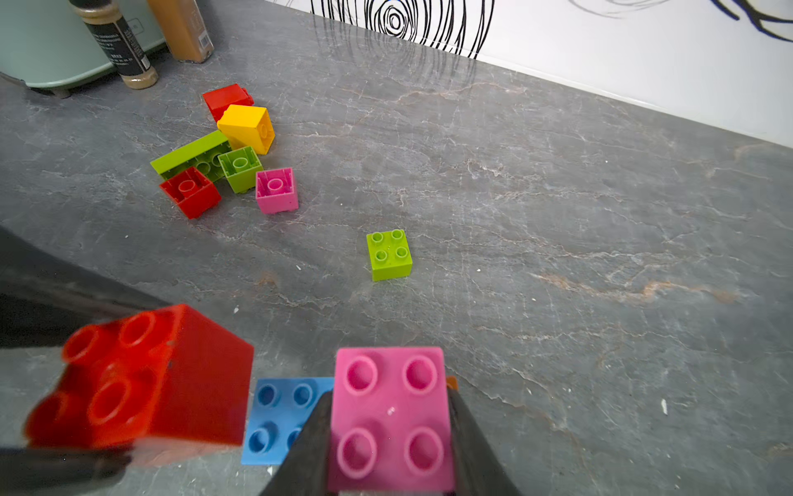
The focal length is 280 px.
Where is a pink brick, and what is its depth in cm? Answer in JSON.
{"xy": [389, 416], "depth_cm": 7.3}
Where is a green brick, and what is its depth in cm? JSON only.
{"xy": [389, 252], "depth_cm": 21.7}
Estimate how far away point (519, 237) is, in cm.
25.6
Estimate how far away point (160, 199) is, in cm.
26.0
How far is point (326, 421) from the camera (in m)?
0.074
